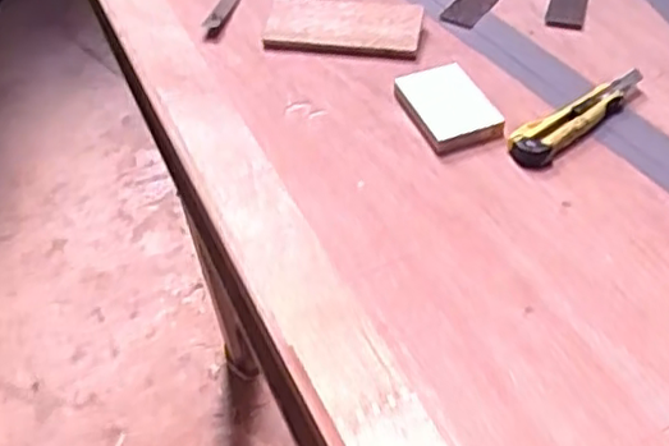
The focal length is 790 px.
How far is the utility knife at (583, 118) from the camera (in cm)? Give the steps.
Edges: (507, 148), (642, 77)
Actual span across the line of sight ≈ 15.9 cm
Apparent span = √((642 − 507)² + (148 − 77)²) = 153 px
Depth = focal length × actual span / apparent span = 790 × 15.9 / 153 = 82.1 cm
